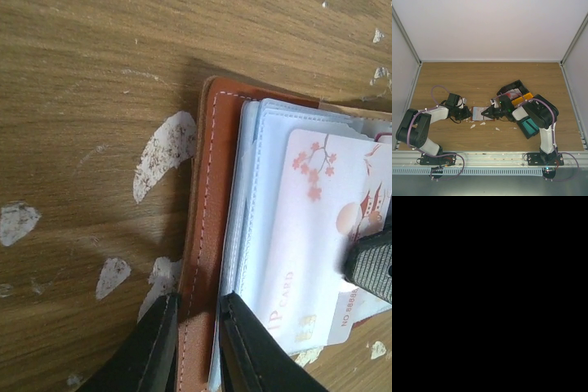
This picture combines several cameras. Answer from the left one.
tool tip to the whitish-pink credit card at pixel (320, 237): 5.1 centimetres
